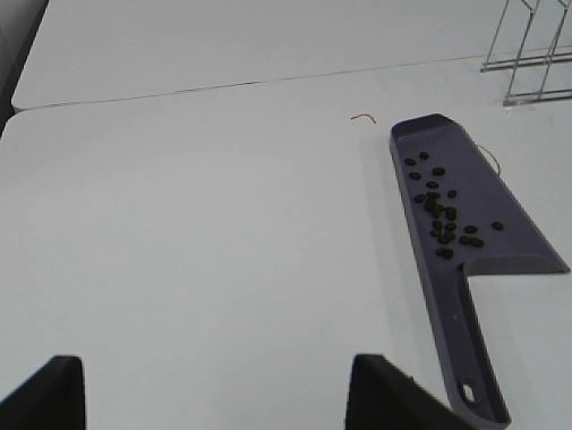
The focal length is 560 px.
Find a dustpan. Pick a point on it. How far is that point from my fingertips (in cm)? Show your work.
Where the fingertips would meet: pixel (214, 394), depth ≈ 12.1 cm
Dustpan: pixel (489, 233), depth ≈ 46.4 cm
Forward = object depth - fingertip depth = 46.4 - 12.1 = 34.3 cm
Right of the fingertips ≈ 22.6 cm
Down from the fingertips ≈ -4.4 cm
Distance = √(forward² + right² + down²) = √(34.3² + 22.6² + (-4.4)²) = 41.3 cm
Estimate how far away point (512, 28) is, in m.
0.67
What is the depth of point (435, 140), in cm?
54.8
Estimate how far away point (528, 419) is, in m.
0.36
